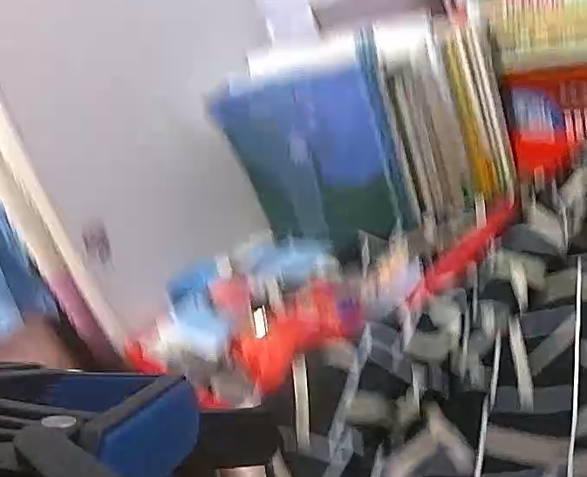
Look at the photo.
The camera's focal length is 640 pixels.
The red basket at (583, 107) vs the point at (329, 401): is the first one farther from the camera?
Yes
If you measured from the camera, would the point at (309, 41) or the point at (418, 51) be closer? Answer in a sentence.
Comparing the point at (309, 41) with the point at (418, 51), the nearer to the camera is the point at (418, 51).
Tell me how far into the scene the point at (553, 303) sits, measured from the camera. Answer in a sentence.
The point at (553, 303) appears at a camera distance of 21.5 inches.
